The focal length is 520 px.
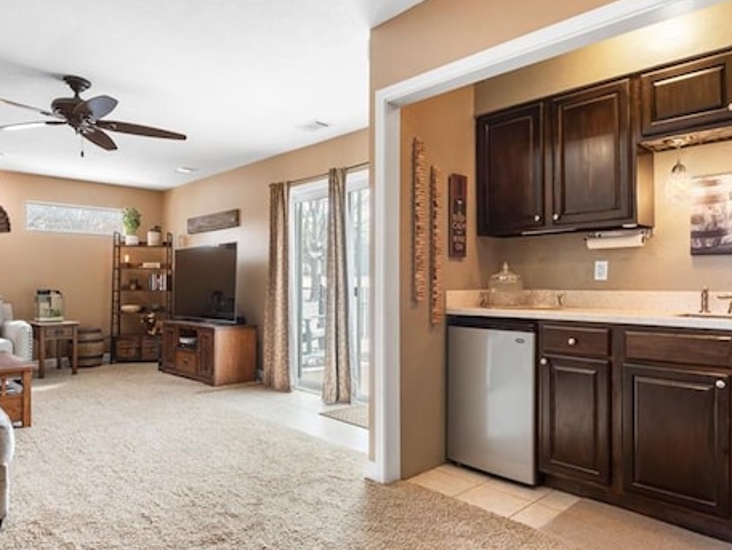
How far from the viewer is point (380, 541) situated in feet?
7.22

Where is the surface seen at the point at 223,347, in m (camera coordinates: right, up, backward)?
(-1.57, -0.80, -5.65)

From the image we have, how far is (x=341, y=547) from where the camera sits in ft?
7.03

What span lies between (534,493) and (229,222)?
4.92 m

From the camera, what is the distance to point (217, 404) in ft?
15.4

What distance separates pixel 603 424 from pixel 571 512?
458mm

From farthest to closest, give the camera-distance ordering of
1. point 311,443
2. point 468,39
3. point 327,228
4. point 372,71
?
point 327,228, point 311,443, point 372,71, point 468,39

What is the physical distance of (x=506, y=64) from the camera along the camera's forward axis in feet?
7.82

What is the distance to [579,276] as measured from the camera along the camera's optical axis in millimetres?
3336

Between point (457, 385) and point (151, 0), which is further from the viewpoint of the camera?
point (457, 385)

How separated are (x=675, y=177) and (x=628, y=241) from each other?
0.41 meters

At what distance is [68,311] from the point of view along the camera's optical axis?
694 centimetres

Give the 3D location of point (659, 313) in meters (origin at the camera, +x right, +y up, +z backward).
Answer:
(1.60, -0.21, -2.88)

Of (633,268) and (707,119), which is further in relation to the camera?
(633,268)

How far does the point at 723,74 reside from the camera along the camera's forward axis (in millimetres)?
2505

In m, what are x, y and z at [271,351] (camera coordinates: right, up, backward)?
(-1.03, -0.84, -5.61)

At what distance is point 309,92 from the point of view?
397 cm

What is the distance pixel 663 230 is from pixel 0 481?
3589 millimetres

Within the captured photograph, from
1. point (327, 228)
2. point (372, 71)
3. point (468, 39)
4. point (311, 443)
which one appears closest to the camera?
point (468, 39)

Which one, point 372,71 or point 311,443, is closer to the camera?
point 372,71

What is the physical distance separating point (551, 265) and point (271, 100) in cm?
248

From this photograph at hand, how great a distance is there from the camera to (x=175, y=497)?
2631 millimetres

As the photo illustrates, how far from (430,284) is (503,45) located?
134cm
